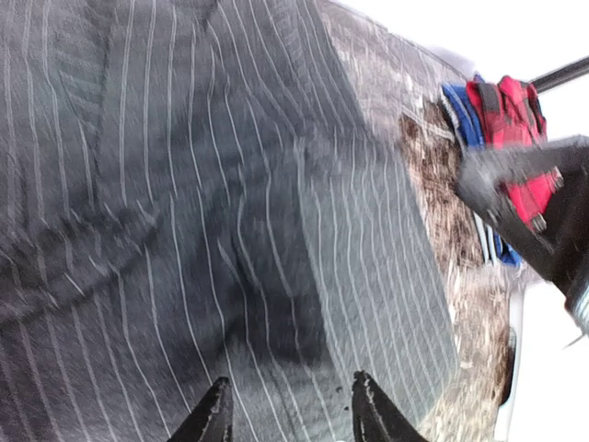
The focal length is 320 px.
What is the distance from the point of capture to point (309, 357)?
141 mm

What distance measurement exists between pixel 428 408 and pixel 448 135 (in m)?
0.291

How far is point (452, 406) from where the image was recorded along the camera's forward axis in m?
0.244

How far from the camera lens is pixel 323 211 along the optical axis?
0.505 ft

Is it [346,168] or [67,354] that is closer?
[67,354]

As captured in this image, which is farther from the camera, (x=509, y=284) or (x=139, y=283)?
(x=509, y=284)

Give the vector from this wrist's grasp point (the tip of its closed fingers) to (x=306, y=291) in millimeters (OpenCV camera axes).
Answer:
(7, -21, 55)

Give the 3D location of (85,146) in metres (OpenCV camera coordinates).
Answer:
(-0.091, -0.034, 0.120)

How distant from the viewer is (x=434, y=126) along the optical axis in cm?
31.5

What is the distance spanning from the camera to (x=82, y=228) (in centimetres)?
10.0

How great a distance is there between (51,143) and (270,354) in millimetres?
137

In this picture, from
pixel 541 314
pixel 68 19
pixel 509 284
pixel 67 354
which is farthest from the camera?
pixel 509 284

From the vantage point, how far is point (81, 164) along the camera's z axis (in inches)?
4.63

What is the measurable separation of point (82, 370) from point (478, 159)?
15.8cm

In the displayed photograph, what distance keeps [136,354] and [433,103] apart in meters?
0.375

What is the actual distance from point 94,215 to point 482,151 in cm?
13.6

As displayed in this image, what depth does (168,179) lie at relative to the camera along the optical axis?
13.7cm

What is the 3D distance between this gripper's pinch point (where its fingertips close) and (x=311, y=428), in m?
0.061

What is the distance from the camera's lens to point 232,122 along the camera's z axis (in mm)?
160

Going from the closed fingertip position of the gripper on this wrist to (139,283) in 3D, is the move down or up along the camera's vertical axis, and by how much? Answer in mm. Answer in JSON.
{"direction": "up", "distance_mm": 32}

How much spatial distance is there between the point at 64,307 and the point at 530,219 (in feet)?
1.302

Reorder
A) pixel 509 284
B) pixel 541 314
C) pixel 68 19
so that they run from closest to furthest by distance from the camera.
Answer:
pixel 68 19 → pixel 541 314 → pixel 509 284

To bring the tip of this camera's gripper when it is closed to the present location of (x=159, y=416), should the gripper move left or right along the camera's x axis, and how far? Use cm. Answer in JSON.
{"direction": "left", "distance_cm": 5.2}

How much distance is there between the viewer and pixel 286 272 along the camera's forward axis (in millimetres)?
144

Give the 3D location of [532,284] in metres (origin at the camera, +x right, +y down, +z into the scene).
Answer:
(0.329, 0.084, 0.328)

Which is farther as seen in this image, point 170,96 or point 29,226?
point 170,96

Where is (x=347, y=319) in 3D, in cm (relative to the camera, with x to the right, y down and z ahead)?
(3.2, 5.2, 16.0)
